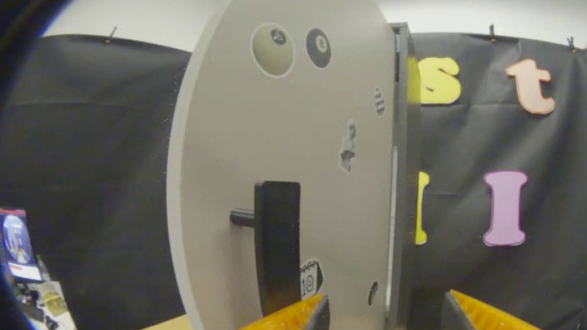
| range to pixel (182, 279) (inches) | 4.9 |
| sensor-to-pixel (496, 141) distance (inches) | 27.3 |
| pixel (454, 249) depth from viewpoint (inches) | 29.0 |
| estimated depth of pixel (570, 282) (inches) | 16.0 |
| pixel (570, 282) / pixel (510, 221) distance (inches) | 14.9 |
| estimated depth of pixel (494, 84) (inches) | 27.8 |
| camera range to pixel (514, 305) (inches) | 21.4 |
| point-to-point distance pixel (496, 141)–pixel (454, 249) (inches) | 18.5 |
